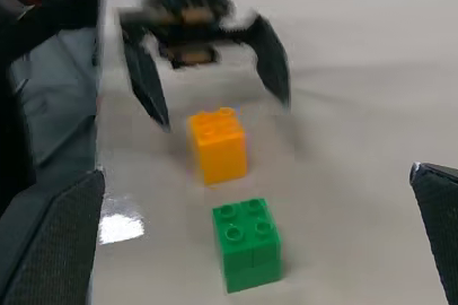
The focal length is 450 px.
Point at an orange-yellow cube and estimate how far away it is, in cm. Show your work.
Pixel: (216, 132)
Opposite edges: (212, 113), (228, 180)
Apparent span = √((228 - 212)² + (180 - 113)²) = 69 px
Real span ≈ 4.6 cm
Distance = focal length · real span / apparent span = 450 · 4.6 / 69 = 30.0 cm
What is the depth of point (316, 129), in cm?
33.6
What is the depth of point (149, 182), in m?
0.309
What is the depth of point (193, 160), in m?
0.323
